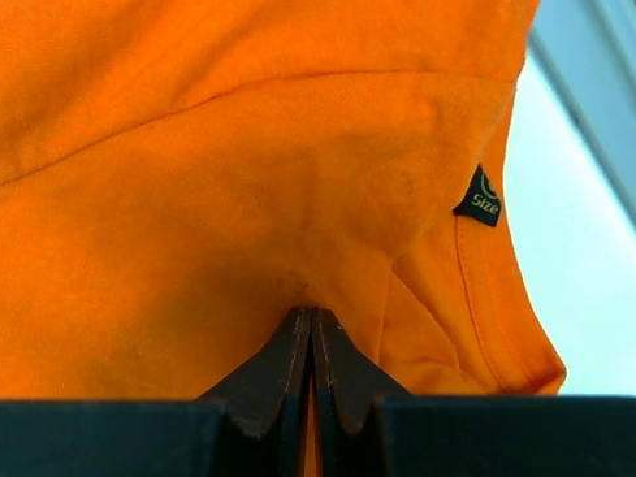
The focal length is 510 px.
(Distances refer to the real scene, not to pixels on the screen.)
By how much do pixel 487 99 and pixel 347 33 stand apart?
0.149ft

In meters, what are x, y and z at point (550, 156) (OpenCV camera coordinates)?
(0.080, -0.028, 0.176)

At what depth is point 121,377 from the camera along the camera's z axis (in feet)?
0.423

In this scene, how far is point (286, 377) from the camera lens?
91 mm

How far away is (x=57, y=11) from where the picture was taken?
0.379 feet

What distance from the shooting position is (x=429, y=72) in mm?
146

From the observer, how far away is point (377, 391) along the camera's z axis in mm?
83

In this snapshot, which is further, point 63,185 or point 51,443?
point 63,185

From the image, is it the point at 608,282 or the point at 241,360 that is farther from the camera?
the point at 608,282

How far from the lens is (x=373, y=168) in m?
0.142

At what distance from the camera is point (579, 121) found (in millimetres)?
179

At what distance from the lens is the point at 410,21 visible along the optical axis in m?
0.145

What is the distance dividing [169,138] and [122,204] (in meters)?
0.020

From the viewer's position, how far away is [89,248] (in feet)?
0.410

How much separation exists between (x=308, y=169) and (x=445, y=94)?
4.6 centimetres

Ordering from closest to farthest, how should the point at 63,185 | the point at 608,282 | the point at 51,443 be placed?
the point at 51,443 → the point at 63,185 → the point at 608,282

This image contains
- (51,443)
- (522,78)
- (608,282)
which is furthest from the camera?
(608,282)

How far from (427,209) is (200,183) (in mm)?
63

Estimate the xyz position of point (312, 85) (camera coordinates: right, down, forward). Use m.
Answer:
(-0.001, -0.041, 0.136)

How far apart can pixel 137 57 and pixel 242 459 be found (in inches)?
4.29

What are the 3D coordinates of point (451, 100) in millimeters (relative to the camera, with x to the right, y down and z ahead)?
(38, -39, 147)

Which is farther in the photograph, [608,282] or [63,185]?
[608,282]
